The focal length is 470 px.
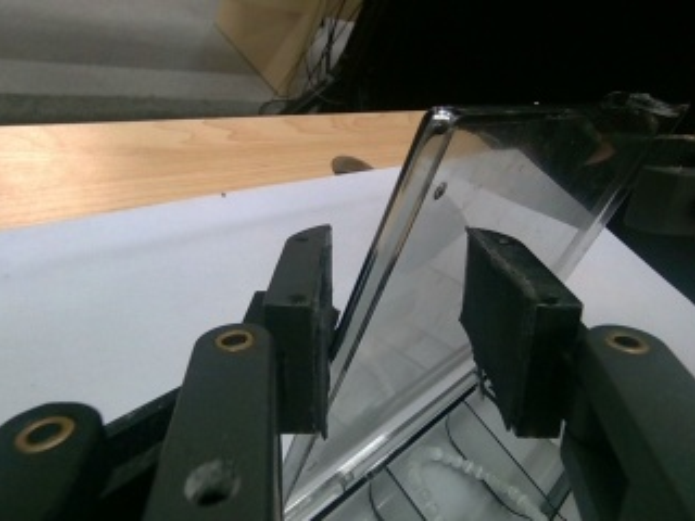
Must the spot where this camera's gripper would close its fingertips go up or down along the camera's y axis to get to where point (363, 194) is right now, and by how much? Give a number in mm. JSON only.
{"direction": "up", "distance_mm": 52}

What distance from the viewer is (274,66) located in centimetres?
182.1

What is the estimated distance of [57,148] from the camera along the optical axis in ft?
0.949

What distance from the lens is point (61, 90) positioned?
1.338 m

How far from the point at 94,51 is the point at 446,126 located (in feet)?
5.840

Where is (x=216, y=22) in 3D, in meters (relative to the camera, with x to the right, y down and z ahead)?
(-0.561, -1.017, 2.012)

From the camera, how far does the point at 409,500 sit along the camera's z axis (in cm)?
20.6

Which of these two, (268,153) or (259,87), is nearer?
(268,153)

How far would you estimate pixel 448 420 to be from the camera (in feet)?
0.800

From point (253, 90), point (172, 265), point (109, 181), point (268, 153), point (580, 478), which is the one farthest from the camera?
point (253, 90)

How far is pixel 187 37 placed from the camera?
1828 mm

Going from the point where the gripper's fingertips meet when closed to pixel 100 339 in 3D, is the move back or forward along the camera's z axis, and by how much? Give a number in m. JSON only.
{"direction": "forward", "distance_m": 0.087}

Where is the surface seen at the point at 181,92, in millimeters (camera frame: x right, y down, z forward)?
(-551, -559, 1567)

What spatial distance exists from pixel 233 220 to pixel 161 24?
6.178 ft

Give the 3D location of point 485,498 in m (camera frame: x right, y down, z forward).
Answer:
(0.066, 0.113, 0.223)

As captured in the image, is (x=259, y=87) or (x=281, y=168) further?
(x=259, y=87)

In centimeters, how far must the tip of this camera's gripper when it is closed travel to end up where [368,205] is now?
24.1

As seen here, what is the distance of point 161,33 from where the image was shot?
5.809 feet

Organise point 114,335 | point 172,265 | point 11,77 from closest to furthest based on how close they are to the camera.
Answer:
point 114,335 → point 172,265 → point 11,77

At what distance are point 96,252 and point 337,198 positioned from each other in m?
0.165

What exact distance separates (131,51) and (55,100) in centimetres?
41.8

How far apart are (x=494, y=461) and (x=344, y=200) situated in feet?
0.637

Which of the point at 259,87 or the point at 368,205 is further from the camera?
the point at 259,87

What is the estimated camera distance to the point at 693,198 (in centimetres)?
16.5

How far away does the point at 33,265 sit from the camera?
0.683 ft

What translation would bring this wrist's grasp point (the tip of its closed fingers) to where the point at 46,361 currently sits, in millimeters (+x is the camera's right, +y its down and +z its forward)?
(-128, 37, 72)

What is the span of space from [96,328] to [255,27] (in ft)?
6.283
